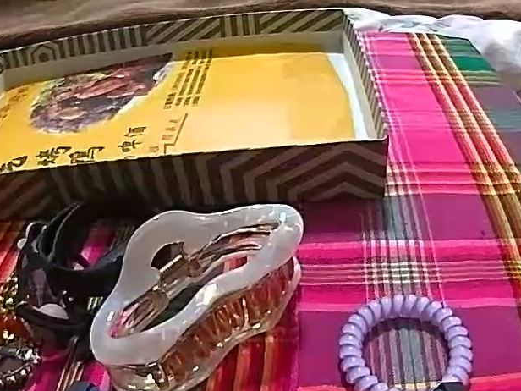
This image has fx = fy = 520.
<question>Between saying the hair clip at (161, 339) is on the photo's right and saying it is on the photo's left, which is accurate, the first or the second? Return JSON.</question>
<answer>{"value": "the second"}</answer>
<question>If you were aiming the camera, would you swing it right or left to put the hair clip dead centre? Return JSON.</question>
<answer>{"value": "left"}</answer>
